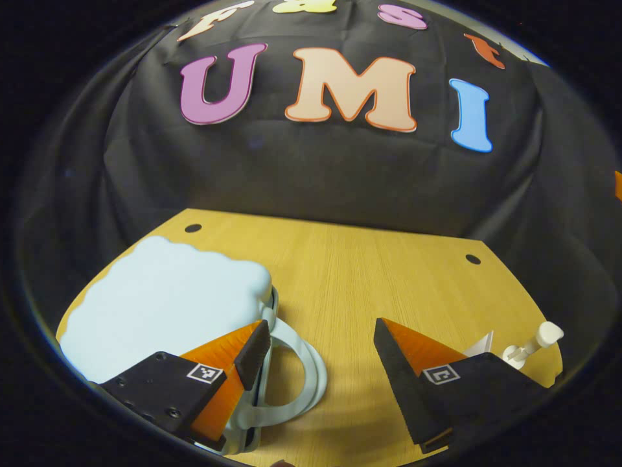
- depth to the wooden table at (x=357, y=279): 0.404 m
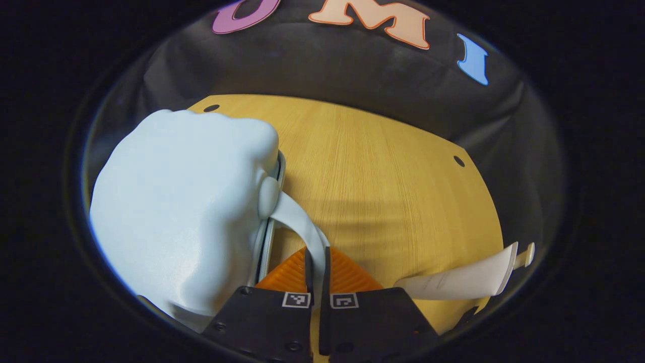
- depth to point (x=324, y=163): 0.307 m
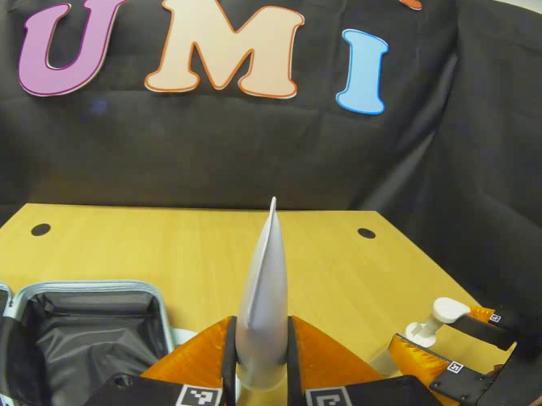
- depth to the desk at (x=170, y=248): 0.483 m
